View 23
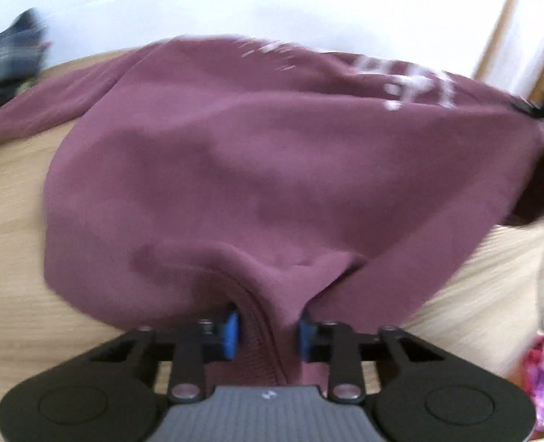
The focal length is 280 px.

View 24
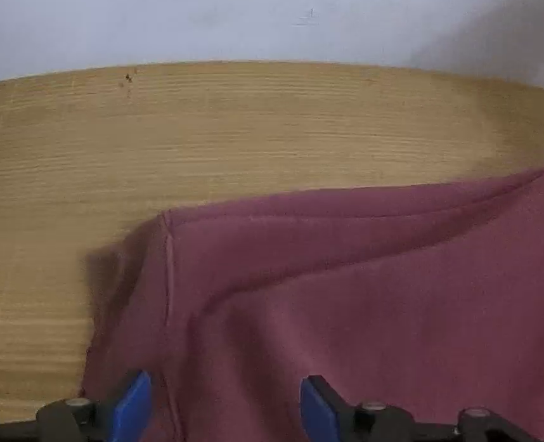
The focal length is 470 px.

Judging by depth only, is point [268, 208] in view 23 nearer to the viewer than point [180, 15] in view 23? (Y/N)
Y.
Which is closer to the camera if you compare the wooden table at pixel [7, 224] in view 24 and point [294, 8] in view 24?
The wooden table at pixel [7, 224] in view 24.
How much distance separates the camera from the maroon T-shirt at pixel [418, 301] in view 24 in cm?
23.2 centimetres.
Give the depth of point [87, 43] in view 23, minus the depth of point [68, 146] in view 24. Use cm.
15.6 centimetres.
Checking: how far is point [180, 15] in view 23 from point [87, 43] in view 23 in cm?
24.9 centimetres.
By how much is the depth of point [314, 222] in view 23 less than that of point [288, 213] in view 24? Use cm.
8.5 centimetres.
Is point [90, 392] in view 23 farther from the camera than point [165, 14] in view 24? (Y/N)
N.
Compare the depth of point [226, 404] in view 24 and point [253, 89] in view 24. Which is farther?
Point [253, 89] in view 24.
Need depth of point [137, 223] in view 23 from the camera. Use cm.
16.0 centimetres.
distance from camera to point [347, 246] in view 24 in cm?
25.0 centimetres.
